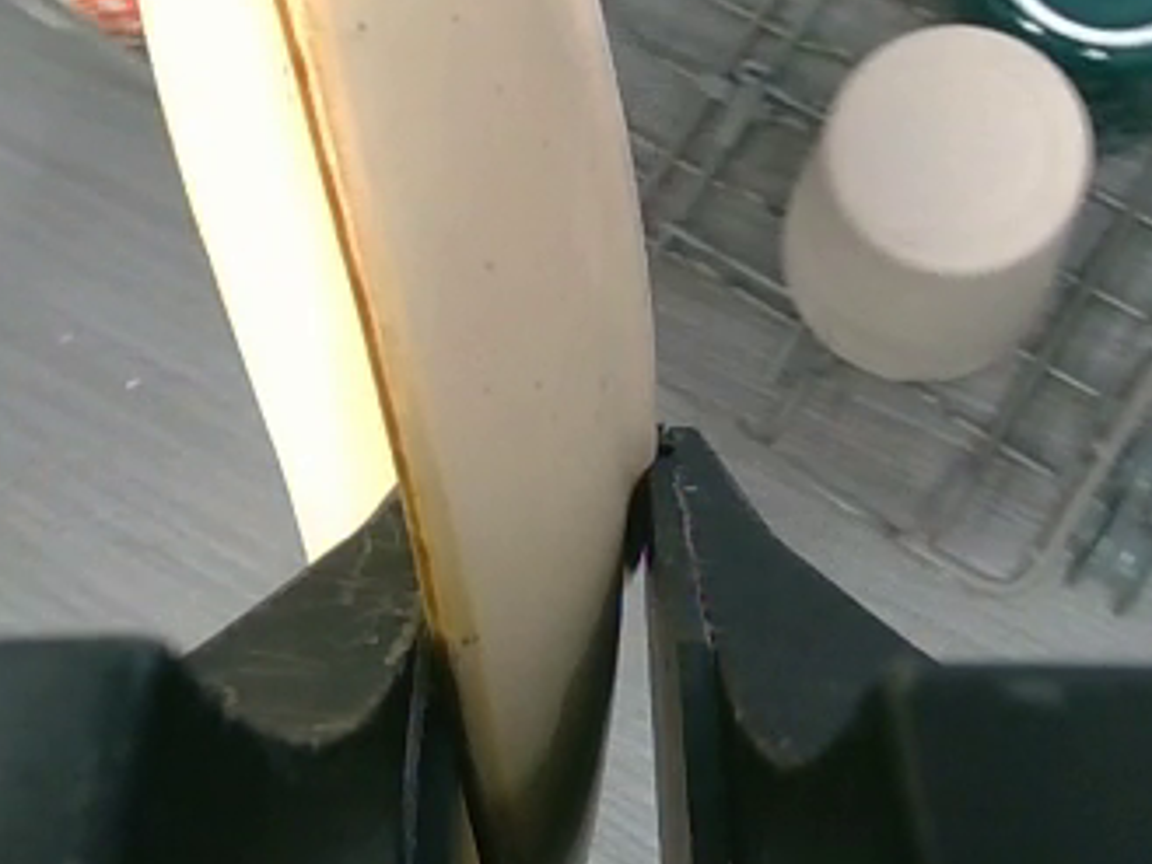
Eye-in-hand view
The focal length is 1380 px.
If this photo were flipped top-to-bottom, on which side would the beige handleless cup appear, right or left?
1) left 2) right
-> 2
A hand reaching in from which edge of the photo is less likely to knock the beige handleless cup, right or left?
1) left 2) right
-> 1
